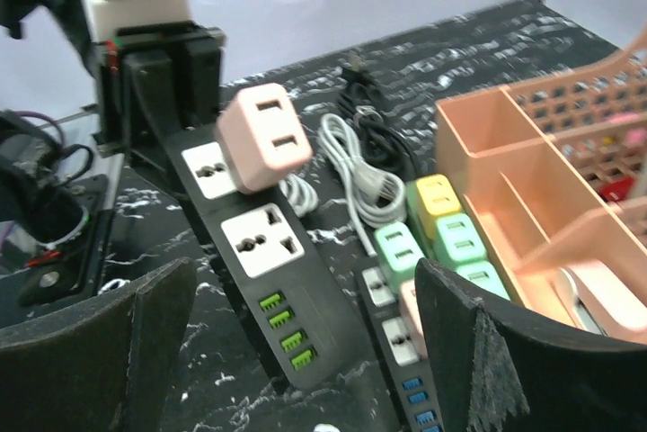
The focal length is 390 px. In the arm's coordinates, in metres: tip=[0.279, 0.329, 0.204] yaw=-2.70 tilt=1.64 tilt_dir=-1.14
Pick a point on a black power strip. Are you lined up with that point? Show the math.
Black power strip: pixel (293, 306)
Spot straight below the gripper: (327, 331)
Error right in the picture ≈ -0.014 m
Error up in the picture ≈ 0.010 m
Picture right, in the arm's axes = (cos(yaw), sin(yaw)) = (cos(-2.70), sin(-2.70)) = (-0.904, -0.427)
Picture up, in the arm's axes = (-sin(yaw), cos(yaw)) = (0.427, -0.904)
Move = error right * picture right + error up * picture up = -0.014 * (-0.904, -0.427) + 0.010 * (0.427, -0.904) = (0.017, -0.003) m
Goal = tip + move = (0.279, 0.329) + (0.017, -0.003) = (0.296, 0.326) m
Distance to move = sqrt(0.017^2 + (-0.003)^2) = 0.017 m
Lined up (within 0.02 m)? 0.017 < 0.02, so yes
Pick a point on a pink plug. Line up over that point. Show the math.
Pink plug: pixel (261, 137)
Spot straight below the gripper: (327, 331)
Error right in the picture ≈ -0.015 m
Error up in the picture ≈ 0.056 m
Picture right, in the arm's axes = (cos(yaw), sin(yaw)) = (cos(-2.70), sin(-2.70)) = (-0.904, -0.427)
Picture up, in the arm's axes = (-sin(yaw), cos(yaw)) = (0.427, -0.904)
Move = error right * picture right + error up * picture up = -0.015 * (-0.904, -0.427) + 0.056 * (0.427, -0.904) = (0.037, -0.044) m
Goal = tip + move = (0.279, 0.329) + (0.037, -0.044) = (0.316, 0.285) m
Distance to move = sqrt(0.037^2 + (-0.044)^2) = 0.057 m
Already lined up (within 0.02 m)? 0.057 >= 0.02, so no
